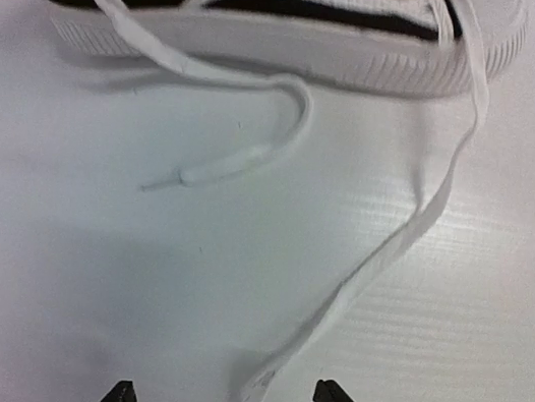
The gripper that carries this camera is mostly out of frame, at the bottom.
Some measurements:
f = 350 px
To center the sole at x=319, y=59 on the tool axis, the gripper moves 1.6 inches to the right and 3.7 inches up.
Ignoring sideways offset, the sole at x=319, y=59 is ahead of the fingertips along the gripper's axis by 3.7 inches.
